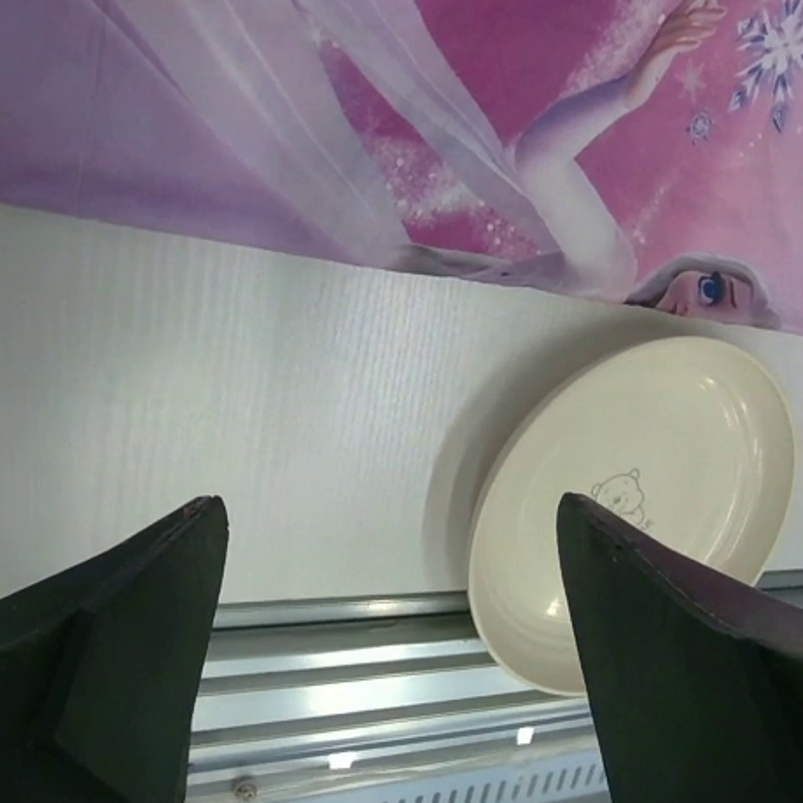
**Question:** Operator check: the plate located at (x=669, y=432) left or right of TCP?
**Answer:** right

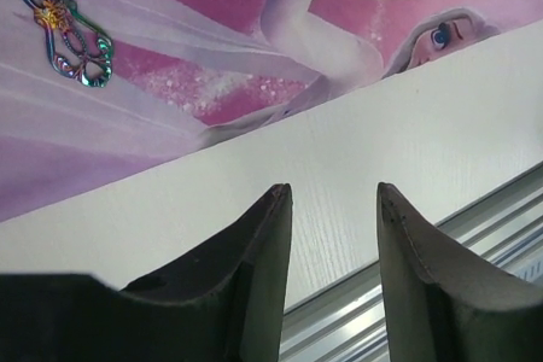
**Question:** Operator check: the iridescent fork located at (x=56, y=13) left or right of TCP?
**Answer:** left

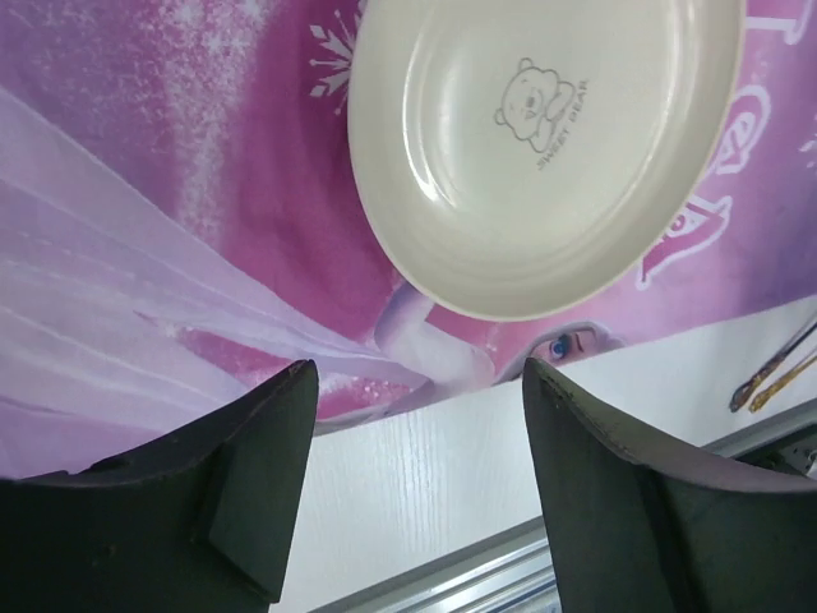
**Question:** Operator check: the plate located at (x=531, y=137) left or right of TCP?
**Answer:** right

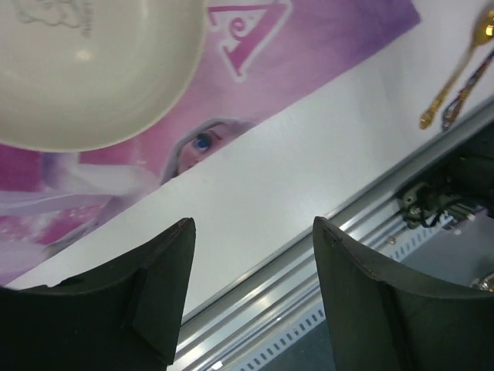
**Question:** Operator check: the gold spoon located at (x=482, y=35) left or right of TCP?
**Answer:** right

